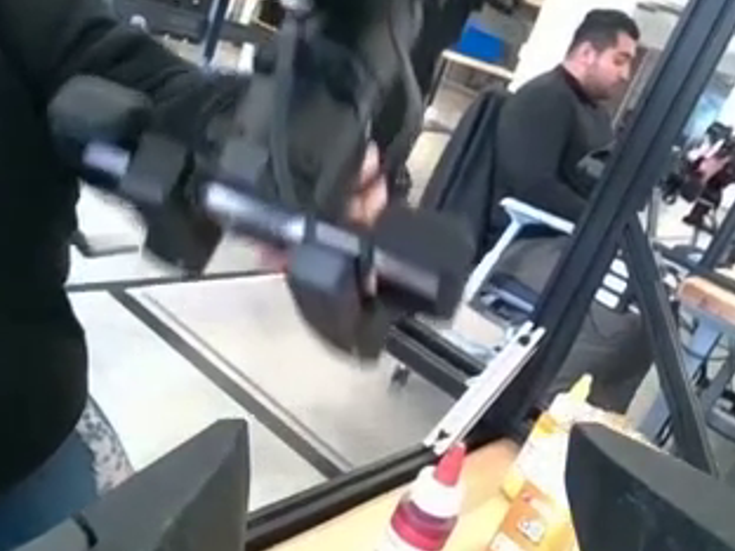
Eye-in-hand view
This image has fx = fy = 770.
In this picture, how far from the camera is the spot at <239, 373>, in m? Format: JSON
=> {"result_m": 2.384}
Give me the range from the camera to the spot at <486, 450>. Give it in m. Format: JSON
=> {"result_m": 0.694}
I wonder if the spot at <222, 373> is further away from the camera than the spot at <1, 434>. Format: JSON
=> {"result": true}
Is the distance from the camera to the spot at <408, 415> smaller than the distance from the camera to the spot at <441, 366>? Format: JSON
=> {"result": false}
